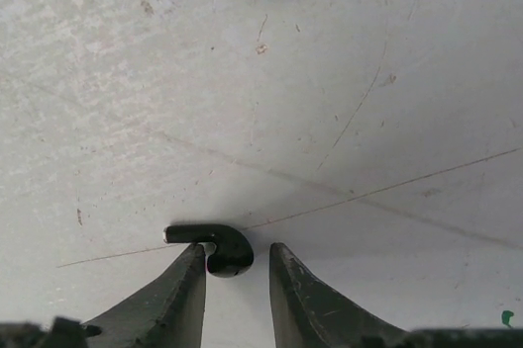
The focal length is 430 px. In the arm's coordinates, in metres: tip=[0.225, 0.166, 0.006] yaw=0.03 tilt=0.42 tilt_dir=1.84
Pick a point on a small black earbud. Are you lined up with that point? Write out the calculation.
Small black earbud: at (225, 247)
Where the gripper would land: (235, 251)
Error right in the image ≈ -0.003 m
Error up in the image ≈ 0.003 m
Image right, in the arm's axes = (cos(yaw), sin(yaw)) = (cos(0.03), sin(0.03)) = (1.000, 0.030)
Image up, in the arm's axes = (-sin(yaw), cos(yaw)) = (-0.030, 1.000)
Move = error right · image right + error up · image up = -0.003 · (1.000, 0.030) + 0.003 · (-0.030, 1.000) = (-0.003, 0.003) m
Target = tip + move = (0.225, 0.166) + (-0.003, 0.003) = (0.222, 0.169) m
Length of the move = √((-0.003)² + 0.003²) = 0.004 m
Lined up (within 0.02 m)? 0.004 < 0.02, so yes
